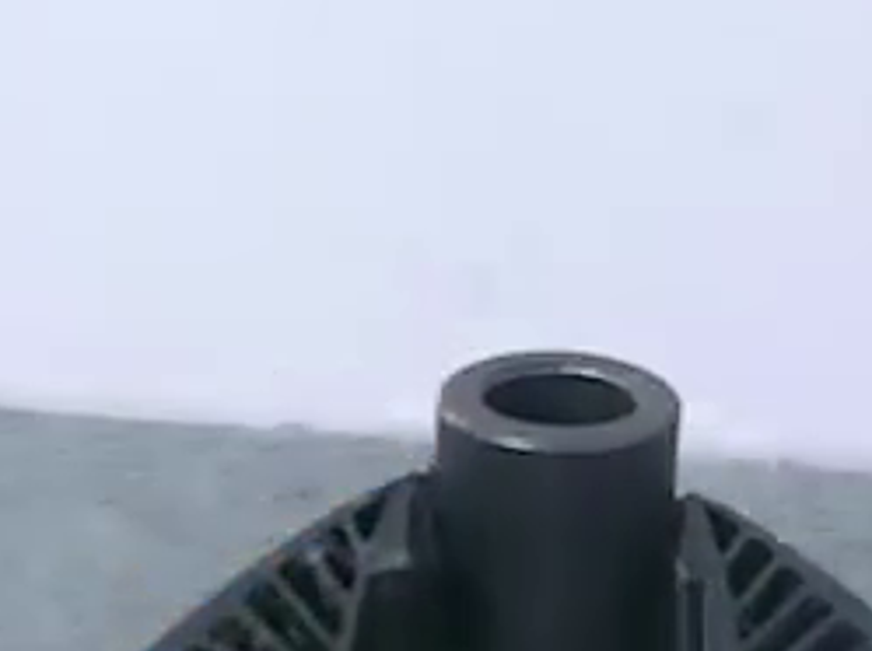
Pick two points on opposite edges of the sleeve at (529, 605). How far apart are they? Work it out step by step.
True size: about 1.6 cm
Opposite edges: (446, 605), (674, 605)
Size in the image = 674 - 446 = 228 px
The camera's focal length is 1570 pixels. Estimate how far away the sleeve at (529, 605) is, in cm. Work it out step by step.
Distance from the camera = focal length * true size / size in the image = 1570 * 1.6 / 228 = 11.0 cm
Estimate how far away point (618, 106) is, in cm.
33.5
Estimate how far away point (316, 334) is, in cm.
37.4
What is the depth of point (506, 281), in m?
0.356
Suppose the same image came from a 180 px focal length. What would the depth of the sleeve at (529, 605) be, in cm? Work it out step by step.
Distance from the camera = focal length * true size / size in the image = 180 * 1.6 / 228 = 1.3 cm
